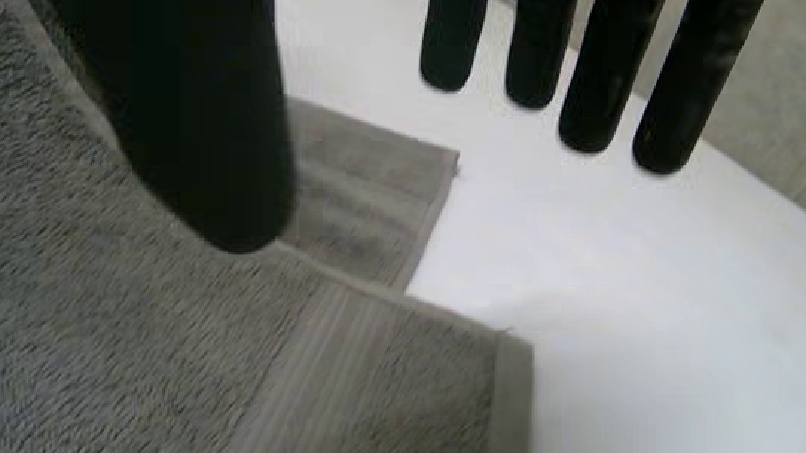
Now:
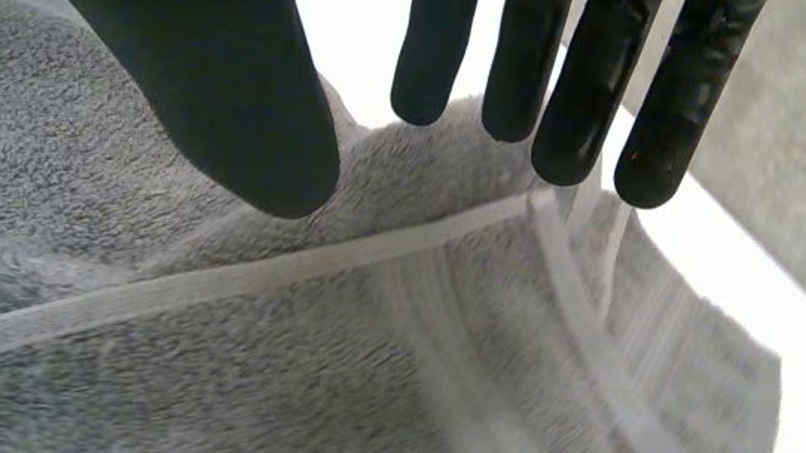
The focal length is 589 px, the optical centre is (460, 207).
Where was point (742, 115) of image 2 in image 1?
out of view
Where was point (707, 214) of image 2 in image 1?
out of view
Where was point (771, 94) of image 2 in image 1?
out of view
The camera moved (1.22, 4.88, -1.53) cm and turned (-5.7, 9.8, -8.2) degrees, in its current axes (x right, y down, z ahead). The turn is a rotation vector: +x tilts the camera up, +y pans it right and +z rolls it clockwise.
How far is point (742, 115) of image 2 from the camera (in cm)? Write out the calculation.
Same point in image 1: out of view, so can't triangulate
Estimated depth ≈ 61.3 cm
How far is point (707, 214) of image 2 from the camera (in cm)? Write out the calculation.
Same point in image 1: out of view, so can't triangulate
Estimated depth ≈ 58.3 cm
